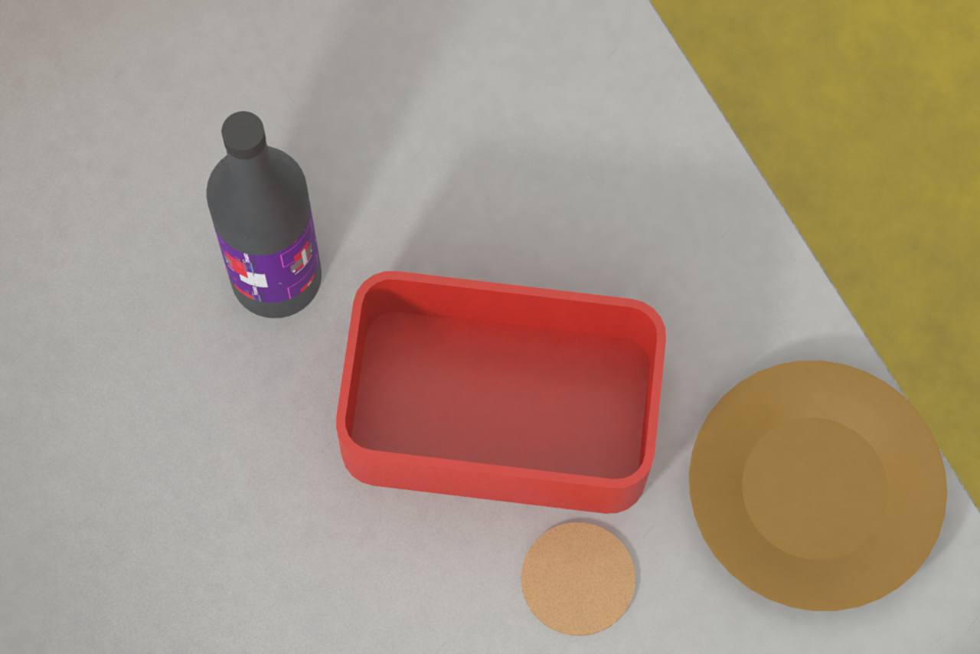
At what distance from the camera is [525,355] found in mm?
1819

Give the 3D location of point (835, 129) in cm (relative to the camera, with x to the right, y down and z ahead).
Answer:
(41.4, -23.7, 265.0)

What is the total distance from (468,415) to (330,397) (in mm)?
114

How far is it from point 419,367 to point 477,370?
0.157 ft

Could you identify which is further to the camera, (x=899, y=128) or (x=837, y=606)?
(x=899, y=128)

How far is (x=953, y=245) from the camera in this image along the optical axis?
2605mm

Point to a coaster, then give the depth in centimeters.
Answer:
[578,579], 176.0 centimeters

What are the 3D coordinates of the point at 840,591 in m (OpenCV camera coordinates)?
(0.277, 0.209, 1.749)

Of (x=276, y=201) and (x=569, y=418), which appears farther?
(x=569, y=418)

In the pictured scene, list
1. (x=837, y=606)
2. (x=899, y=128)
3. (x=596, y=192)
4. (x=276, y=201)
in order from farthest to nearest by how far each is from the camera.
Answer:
(x=899, y=128) > (x=596, y=192) > (x=837, y=606) > (x=276, y=201)

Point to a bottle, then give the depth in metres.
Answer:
[263,221], 1.641 metres

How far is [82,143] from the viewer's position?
1.88 meters

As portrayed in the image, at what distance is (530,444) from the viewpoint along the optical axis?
1795mm

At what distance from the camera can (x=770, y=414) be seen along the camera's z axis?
1801 mm

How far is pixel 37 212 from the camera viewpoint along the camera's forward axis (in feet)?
6.09

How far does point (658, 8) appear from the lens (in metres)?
2.70

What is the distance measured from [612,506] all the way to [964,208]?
1018 mm

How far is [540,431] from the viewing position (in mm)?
1799

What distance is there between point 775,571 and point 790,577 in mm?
13
